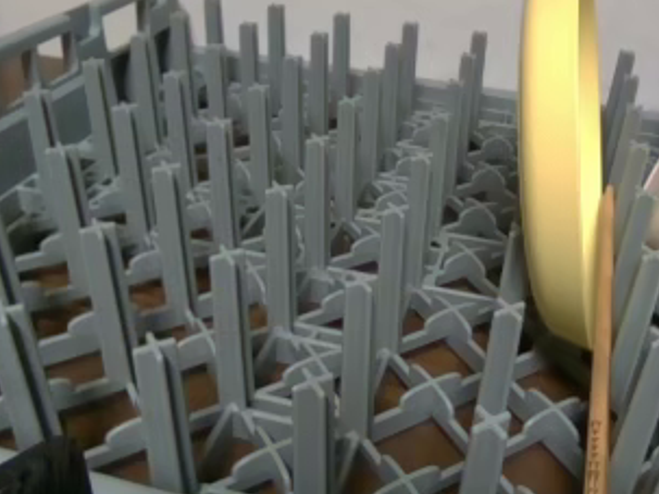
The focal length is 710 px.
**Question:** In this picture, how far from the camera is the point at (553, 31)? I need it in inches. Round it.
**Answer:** 9 in

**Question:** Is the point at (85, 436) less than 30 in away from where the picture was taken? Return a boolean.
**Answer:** true

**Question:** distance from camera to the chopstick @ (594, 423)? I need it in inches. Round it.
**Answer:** 10 in

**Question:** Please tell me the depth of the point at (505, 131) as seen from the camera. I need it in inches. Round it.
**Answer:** 21 in

